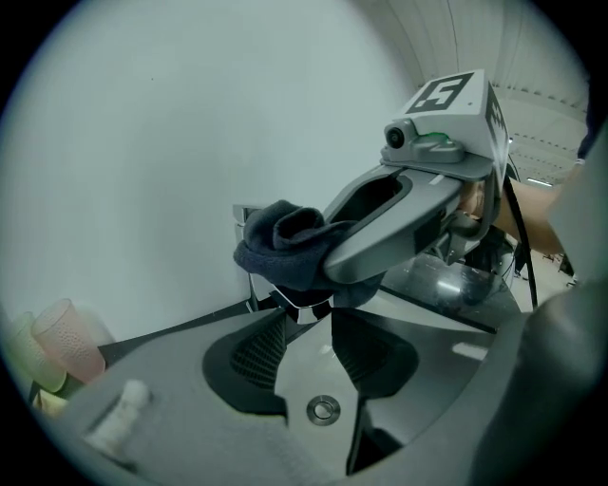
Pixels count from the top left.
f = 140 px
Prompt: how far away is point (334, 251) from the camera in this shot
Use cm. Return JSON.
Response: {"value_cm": 8.5}

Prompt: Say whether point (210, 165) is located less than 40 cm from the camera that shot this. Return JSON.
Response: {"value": true}

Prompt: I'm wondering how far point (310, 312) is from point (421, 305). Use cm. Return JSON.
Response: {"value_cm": 25.8}

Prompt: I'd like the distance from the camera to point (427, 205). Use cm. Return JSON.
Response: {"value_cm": 6.5}

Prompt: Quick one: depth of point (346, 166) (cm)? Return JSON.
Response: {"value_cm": 37.1}

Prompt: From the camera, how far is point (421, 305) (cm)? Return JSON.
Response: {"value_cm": 21.4}

